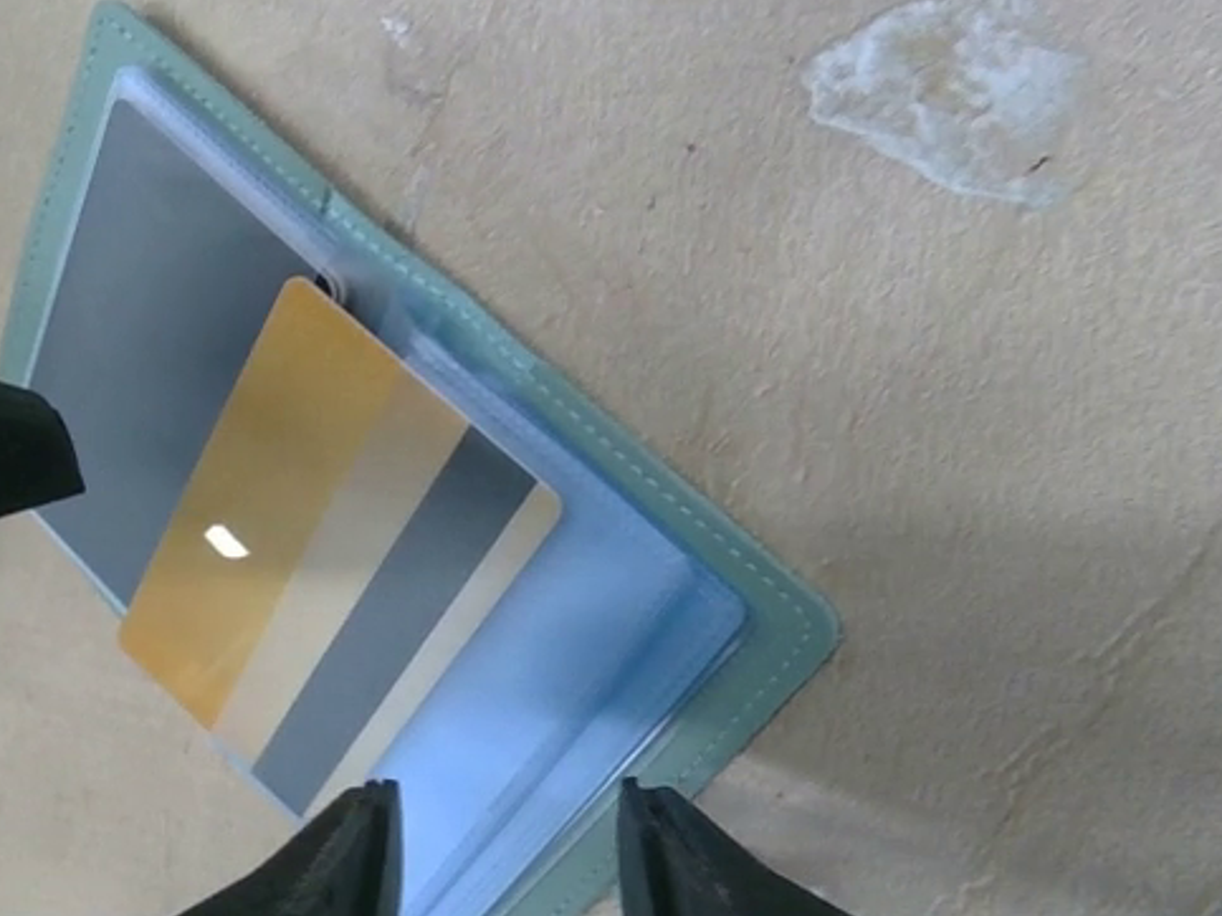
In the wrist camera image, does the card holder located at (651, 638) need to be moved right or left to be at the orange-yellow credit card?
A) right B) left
B
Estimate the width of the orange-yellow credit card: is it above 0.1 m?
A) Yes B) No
B
